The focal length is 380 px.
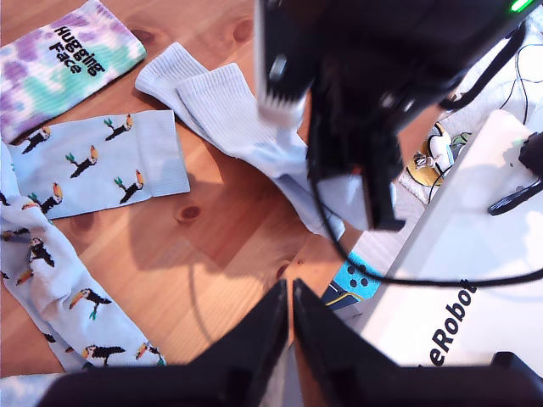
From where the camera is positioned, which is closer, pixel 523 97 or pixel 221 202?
pixel 221 202

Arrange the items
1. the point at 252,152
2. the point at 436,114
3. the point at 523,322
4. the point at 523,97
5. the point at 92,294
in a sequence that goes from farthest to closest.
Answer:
1. the point at 523,97
2. the point at 436,114
3. the point at 523,322
4. the point at 252,152
5. the point at 92,294

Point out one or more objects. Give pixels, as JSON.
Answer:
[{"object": "tie-dye sock", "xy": [68, 59]}]

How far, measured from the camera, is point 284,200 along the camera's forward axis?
0.371 m

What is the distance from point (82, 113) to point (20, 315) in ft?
0.550

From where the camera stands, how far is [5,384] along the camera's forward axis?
0.239 m

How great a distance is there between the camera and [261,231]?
1.157 feet

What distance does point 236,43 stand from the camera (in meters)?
0.409

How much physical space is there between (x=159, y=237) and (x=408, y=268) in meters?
0.237

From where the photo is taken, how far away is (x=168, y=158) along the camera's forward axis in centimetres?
33.5

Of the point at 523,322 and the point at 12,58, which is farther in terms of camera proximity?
the point at 523,322

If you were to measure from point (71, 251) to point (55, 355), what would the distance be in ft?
0.243

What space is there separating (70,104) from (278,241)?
0.699 feet

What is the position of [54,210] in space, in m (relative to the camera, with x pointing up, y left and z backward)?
(-0.002, 0.169, -0.292)

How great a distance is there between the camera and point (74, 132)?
0.315 metres

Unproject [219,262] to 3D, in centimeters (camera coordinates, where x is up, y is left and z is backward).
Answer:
(-4.7, 5.0, -33.0)

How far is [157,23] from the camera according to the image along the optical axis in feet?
1.257

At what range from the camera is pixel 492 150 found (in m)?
0.475
